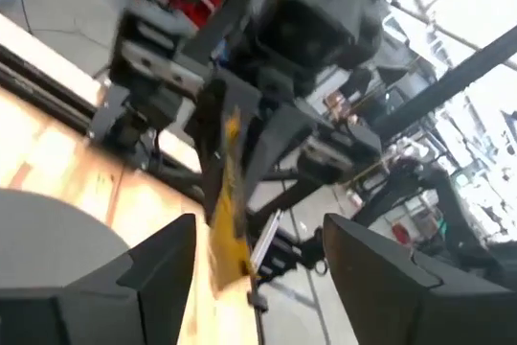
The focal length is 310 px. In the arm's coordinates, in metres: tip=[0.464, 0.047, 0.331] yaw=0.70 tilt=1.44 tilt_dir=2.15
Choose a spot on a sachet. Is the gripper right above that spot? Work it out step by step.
Sachet: at (230, 200)
Going straight down, the gripper lands at: (232, 252)
Error right in the picture ≈ -0.008 m
Error up in the picture ≈ 0.020 m
Picture right, in the arm's axes = (cos(yaw), sin(yaw)) = (cos(0.70), sin(0.70)) = (0.765, 0.644)
Picture up, in the arm's axes = (-sin(yaw), cos(yaw)) = (-0.644, 0.765)
Move = error right × picture right + error up × picture up = -0.008 × (0.765, 0.644) + 0.020 × (-0.644, 0.765) = (-0.019, 0.010) m
New position = tip + move = (0.464, 0.047) + (-0.019, 0.010) = (0.445, 0.057) m
Length of the move = √((-0.019)² + 0.010²) = 0.021 m
Lined up (within 0.02 m)? 0.021 ≥ 0.02, so no
